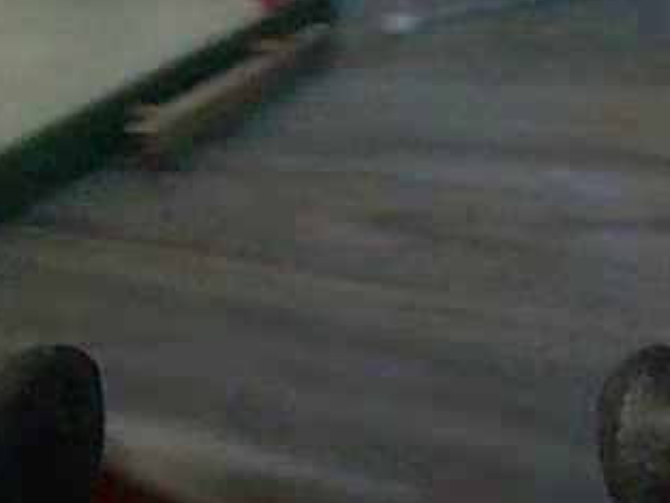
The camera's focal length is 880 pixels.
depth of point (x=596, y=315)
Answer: Maybe 21.7 centimeters.
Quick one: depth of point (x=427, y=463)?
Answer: Its depth is about 17.8 centimeters.
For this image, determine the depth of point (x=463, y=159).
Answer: Maybe 30.4 centimeters.
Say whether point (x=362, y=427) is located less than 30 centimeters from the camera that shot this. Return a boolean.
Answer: true
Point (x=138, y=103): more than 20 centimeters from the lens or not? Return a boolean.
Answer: true
